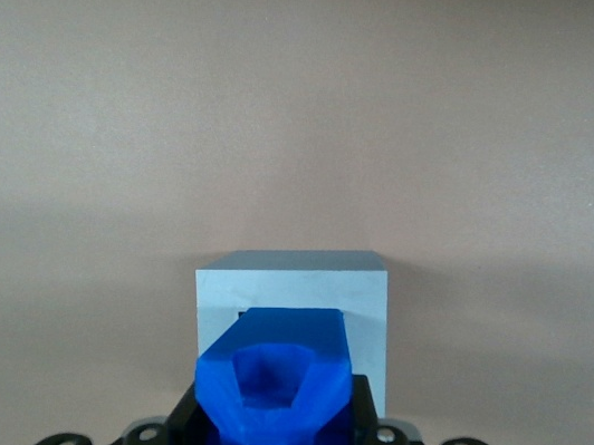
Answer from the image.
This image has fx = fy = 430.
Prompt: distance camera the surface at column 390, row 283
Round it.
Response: ~0.28 m

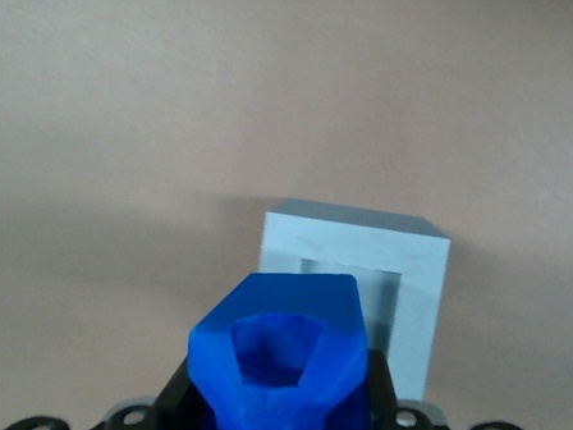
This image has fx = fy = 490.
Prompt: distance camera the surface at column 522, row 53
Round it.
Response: ~0.29 m

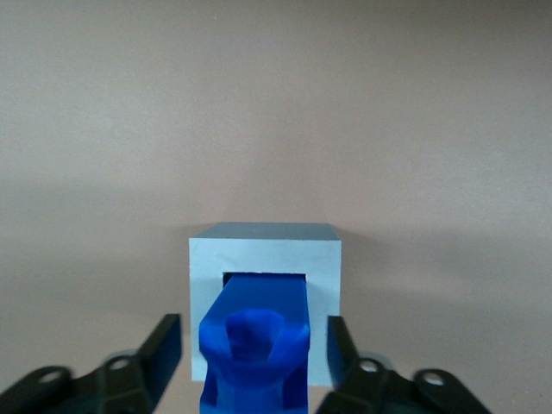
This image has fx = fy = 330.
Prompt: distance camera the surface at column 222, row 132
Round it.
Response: ~0.27 m

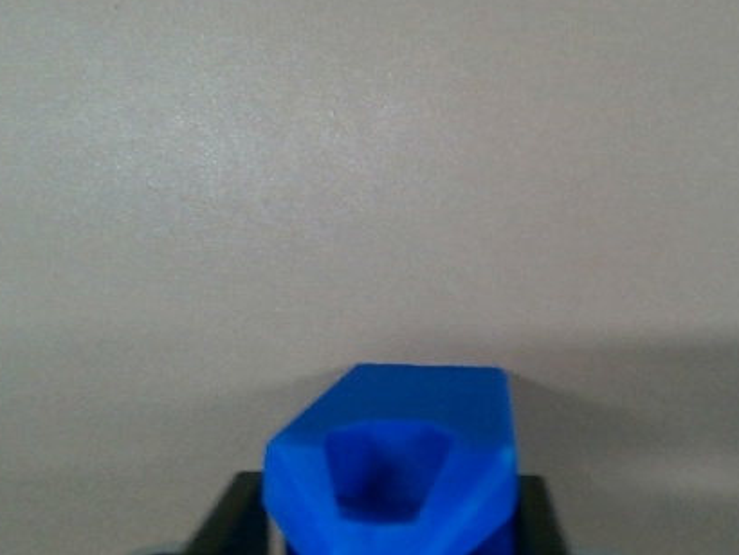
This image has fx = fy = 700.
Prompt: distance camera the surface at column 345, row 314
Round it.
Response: ~0.21 m

